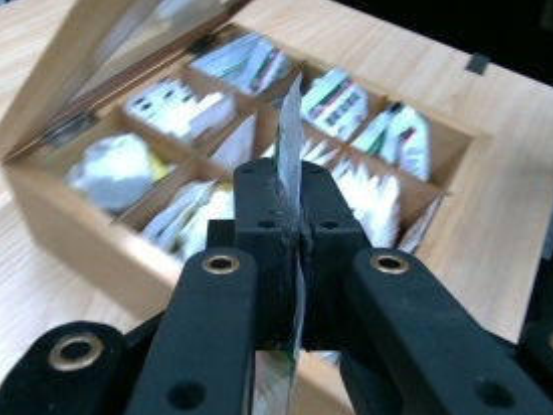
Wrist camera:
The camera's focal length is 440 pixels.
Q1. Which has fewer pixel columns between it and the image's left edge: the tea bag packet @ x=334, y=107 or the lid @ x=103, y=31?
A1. the lid

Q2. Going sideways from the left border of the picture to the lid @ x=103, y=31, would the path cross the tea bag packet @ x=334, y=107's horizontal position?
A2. no

